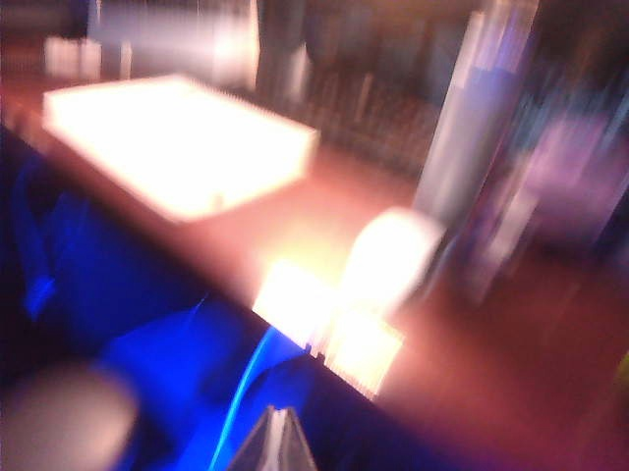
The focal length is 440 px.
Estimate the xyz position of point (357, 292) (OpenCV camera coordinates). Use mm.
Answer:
(32, 52, 413)

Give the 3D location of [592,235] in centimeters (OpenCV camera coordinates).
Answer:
(31.9, -0.2, 53.2)

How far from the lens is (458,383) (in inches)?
14.01

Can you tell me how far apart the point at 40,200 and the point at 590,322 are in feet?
2.16

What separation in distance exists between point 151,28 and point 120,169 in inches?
19.09

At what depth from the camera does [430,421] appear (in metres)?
0.32

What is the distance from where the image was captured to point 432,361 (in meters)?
0.37

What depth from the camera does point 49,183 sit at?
54.5cm

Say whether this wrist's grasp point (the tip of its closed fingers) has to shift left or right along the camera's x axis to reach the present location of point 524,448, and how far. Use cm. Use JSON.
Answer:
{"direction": "right", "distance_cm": 15.1}

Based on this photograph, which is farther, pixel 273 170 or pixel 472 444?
pixel 273 170

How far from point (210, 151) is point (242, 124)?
0.10m

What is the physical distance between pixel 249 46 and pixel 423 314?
2.437 ft

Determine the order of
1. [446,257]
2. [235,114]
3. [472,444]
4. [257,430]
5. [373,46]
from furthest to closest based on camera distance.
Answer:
[373,46], [235,114], [446,257], [472,444], [257,430]

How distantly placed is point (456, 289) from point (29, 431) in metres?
0.39

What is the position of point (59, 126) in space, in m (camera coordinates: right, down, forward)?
(-0.363, -0.153, 0.618)

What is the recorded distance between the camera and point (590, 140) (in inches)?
22.01

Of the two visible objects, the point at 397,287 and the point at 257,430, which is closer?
the point at 257,430

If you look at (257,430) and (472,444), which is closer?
(257,430)

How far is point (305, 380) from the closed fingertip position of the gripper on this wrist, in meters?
0.28

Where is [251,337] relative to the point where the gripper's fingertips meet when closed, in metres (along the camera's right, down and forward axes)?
(-0.052, 0.049, 0.289)

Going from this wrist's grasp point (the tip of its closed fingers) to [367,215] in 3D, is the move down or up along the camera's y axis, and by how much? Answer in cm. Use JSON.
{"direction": "up", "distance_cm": 6.6}

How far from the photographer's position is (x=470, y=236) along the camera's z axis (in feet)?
1.81

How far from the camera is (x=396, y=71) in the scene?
79.5 centimetres

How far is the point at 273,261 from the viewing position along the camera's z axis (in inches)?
17.69

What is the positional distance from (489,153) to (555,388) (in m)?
0.23

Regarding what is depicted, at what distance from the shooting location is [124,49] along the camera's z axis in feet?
2.83

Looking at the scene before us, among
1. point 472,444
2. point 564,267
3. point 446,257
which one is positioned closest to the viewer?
point 472,444
